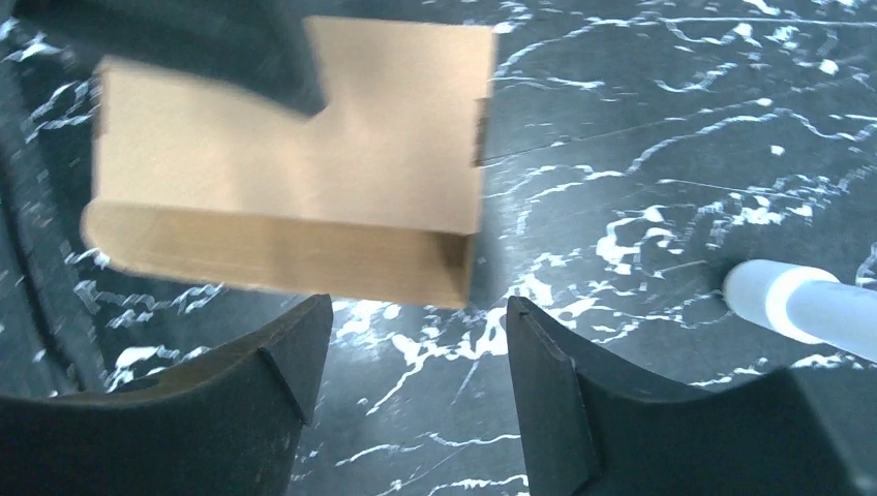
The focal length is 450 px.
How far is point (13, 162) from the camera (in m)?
0.266
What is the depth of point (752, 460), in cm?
4.0
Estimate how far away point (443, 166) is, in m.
0.200
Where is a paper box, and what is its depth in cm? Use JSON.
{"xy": [253, 196], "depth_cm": 20.5}
